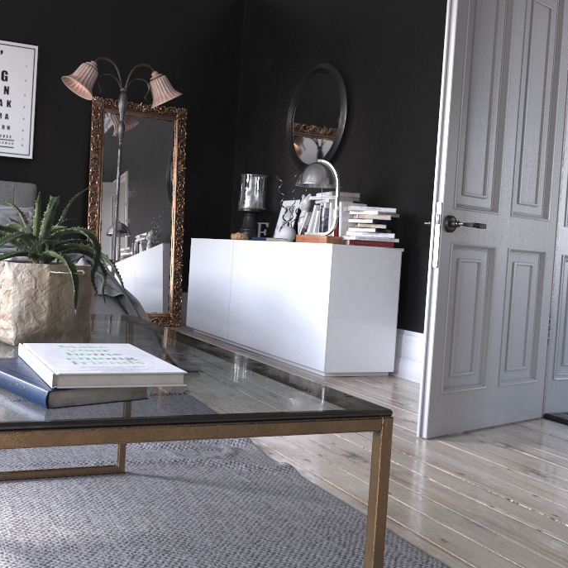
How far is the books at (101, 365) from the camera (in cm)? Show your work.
Endpoints: (32, 369), (183, 369)
Physical span ≈ 26.4 cm
Apparent span = 183 - 32 = 151 px
Focal length ≈ 730 px
Depth = focal length × physical span / apparent span = 730 × 26.4 / 151 = 127.6 cm
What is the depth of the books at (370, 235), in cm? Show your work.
Endpoints: (346, 233), (394, 235)
Physical span ≈ 33.7 cm
Apparent span = √((394 - 346)² + (235 - 233)²) = 48 px
Depth = focal length × physical span / apparent span = 730 × 33.7 / 48 = 512.5 cm
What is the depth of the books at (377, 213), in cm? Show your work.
Endpoints: (349, 212), (399, 216)
Physical span ≈ 34.8 cm
Apparent span = √((399 - 349)² + (216 - 212)²) = 50 px
Depth = focal length × physical span / apparent span = 730 × 34.8 / 50 = 508.1 cm
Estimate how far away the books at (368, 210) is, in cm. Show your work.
Endpoints: (346, 208), (396, 211)
Physical span ≈ 34.7 cm
Apparent span = √((396 - 346)² + (211 - 208)²) = 50 px
Depth = focal length × physical span / apparent span = 730 × 34.7 / 50 = 506.6 cm
